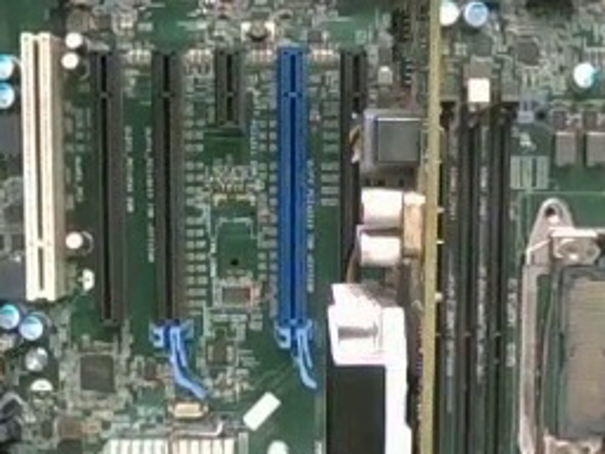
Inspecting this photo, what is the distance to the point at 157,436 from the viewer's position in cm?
31.7

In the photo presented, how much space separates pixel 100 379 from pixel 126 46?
11.2 centimetres

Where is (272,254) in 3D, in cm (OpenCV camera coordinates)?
(-1.0, 0.9, 31.4)

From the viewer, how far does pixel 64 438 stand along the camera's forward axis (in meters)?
0.316

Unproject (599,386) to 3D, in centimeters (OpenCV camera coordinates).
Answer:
(10.1, 5.5, 31.4)

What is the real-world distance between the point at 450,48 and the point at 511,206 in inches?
2.23

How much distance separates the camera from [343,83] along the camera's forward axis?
30.3cm

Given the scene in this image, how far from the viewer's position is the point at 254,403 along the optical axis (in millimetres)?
317

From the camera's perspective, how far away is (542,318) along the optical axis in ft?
1.028

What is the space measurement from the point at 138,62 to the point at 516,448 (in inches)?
7.20

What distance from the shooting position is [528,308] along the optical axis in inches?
12.36

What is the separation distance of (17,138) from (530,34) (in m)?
0.173

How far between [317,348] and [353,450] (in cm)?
18.8

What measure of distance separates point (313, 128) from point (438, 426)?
0.359 ft

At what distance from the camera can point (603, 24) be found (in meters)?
0.309

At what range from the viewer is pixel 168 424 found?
0.317m

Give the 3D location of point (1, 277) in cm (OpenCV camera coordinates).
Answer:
(-10.0, 1.7, 31.1)

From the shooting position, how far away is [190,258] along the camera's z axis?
12.38 inches
